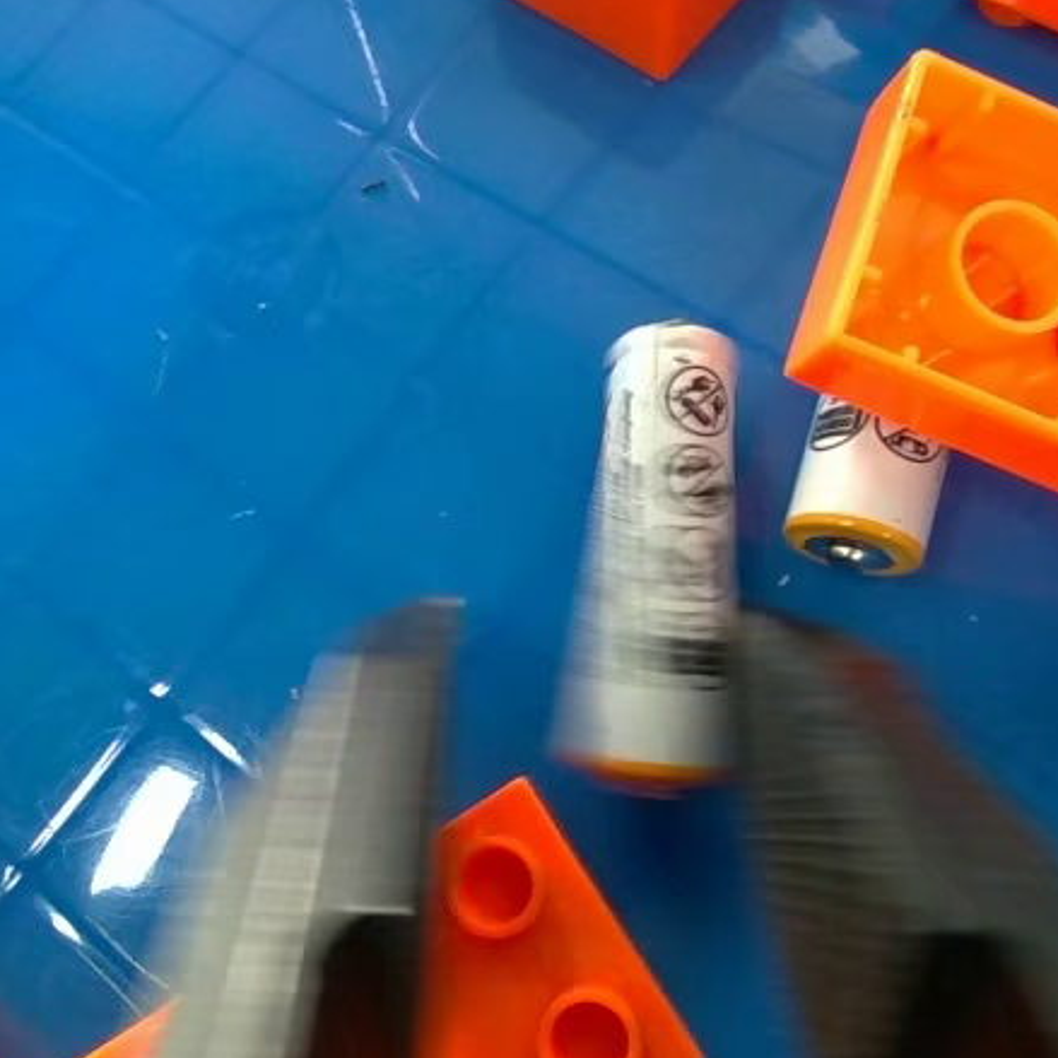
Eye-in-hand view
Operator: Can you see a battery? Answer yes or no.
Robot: yes
